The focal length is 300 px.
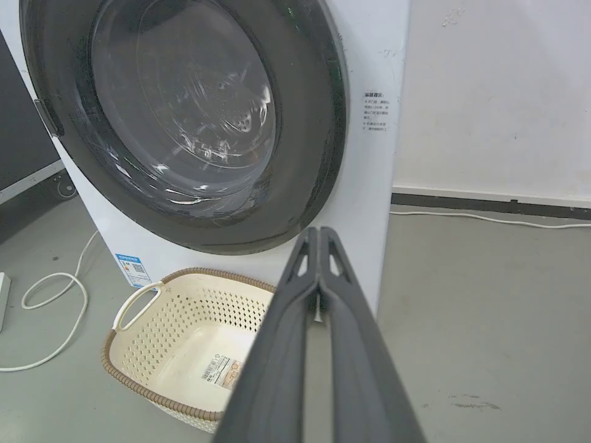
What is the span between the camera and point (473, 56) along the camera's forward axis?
0.727 meters

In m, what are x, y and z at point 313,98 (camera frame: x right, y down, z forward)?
(0.021, -0.141, 0.341)

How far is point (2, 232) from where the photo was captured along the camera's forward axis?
3.691 feet

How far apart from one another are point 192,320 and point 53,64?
0.521 meters

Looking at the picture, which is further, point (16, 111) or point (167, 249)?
point (16, 111)

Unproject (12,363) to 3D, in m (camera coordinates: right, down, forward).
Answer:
(-0.625, 0.314, 0.663)

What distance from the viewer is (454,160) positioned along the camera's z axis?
0.881 meters

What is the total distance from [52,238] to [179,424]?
2.877 ft

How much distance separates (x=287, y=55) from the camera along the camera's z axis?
333mm

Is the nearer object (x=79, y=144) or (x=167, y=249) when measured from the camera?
(x=79, y=144)

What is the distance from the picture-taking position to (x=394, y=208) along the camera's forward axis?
1013mm

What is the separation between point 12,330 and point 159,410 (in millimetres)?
489

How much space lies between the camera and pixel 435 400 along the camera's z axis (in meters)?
0.520

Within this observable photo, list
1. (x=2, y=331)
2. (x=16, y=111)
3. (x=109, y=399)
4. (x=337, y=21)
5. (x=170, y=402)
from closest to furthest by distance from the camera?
(x=337, y=21)
(x=170, y=402)
(x=109, y=399)
(x=2, y=331)
(x=16, y=111)

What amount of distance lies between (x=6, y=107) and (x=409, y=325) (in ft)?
4.521

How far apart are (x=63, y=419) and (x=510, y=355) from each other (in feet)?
2.827

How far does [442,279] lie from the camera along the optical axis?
74.1 centimetres

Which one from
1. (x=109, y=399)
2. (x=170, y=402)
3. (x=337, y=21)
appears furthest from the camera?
(x=109, y=399)

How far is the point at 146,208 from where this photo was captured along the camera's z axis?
0.535m

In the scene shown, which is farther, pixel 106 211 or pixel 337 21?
pixel 106 211

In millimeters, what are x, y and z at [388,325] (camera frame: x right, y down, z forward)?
(204, 230, 652)

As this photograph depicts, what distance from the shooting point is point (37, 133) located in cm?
109.2

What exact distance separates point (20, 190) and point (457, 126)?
1450mm
